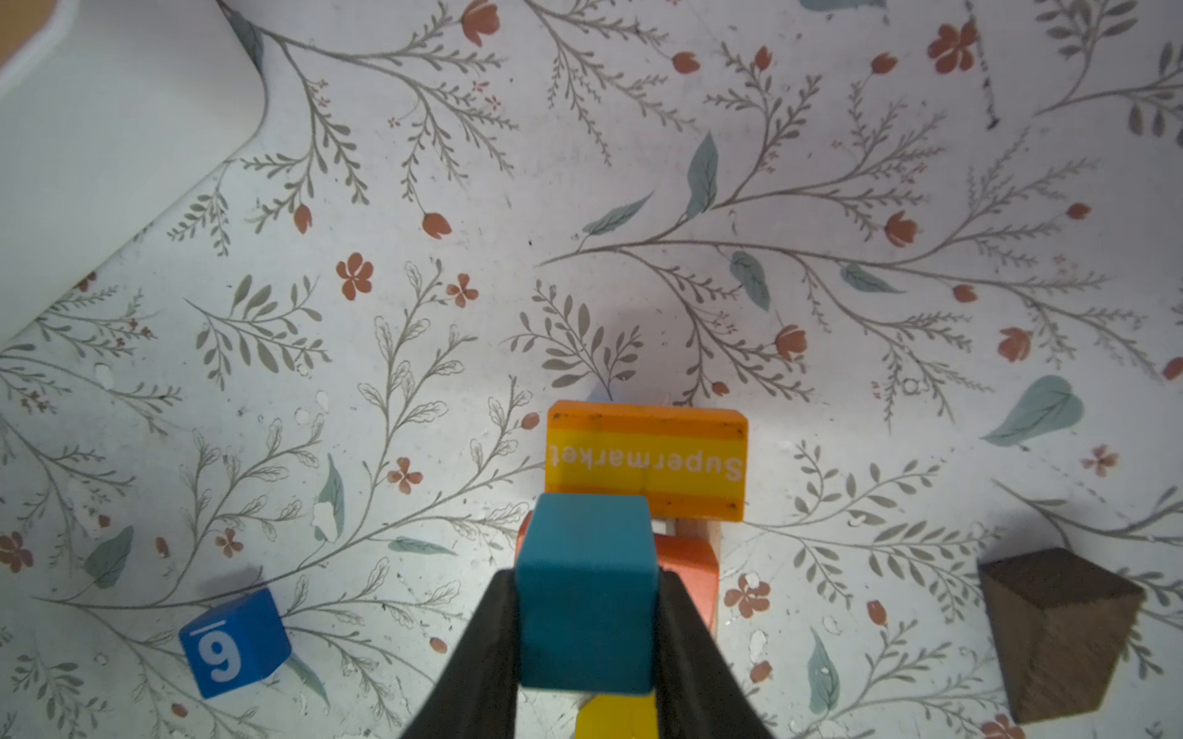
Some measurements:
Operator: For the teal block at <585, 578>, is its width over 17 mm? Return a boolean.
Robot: True
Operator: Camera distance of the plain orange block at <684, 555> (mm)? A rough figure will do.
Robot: 121
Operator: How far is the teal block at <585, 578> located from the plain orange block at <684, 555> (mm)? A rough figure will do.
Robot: 50
